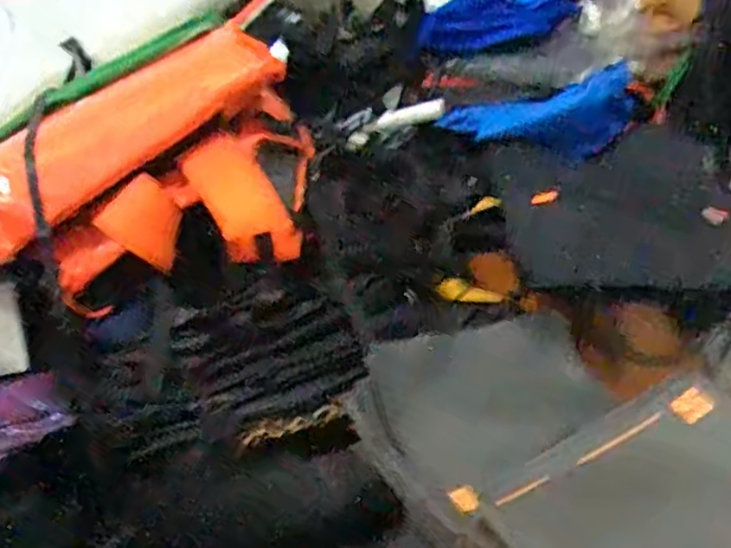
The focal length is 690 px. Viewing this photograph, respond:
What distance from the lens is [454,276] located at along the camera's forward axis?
109.7 centimetres

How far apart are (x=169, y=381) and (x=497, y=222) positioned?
0.560 m

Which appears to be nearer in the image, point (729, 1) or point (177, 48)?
point (177, 48)

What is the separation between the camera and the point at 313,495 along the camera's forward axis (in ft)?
3.117

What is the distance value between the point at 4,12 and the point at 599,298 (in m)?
1.110

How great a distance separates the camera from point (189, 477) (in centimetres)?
89.1

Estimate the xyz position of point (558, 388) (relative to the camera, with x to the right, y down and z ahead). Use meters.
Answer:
(0.302, 0.180, 1.091)

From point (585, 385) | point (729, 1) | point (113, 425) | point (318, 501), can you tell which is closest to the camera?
point (113, 425)

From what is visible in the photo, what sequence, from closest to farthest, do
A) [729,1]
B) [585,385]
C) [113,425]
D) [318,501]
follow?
[113,425]
[318,501]
[585,385]
[729,1]

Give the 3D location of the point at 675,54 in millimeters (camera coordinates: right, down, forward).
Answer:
(567, -402, 1324)

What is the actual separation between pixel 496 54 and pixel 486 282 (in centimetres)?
51.4

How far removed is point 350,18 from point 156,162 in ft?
1.816

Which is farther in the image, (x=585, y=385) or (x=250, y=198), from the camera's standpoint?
(x=585, y=385)

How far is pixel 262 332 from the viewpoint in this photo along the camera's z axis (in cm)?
92.5

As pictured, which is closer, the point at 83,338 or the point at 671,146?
the point at 83,338

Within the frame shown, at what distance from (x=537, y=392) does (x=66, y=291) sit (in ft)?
2.347

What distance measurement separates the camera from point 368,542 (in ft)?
3.182

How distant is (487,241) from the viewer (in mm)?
1102

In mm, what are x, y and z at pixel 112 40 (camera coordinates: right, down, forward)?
(-515, -474, 1396)

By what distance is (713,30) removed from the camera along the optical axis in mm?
1292

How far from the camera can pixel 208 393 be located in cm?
90.7

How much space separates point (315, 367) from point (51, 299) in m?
0.368

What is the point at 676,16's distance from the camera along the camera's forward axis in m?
1.305
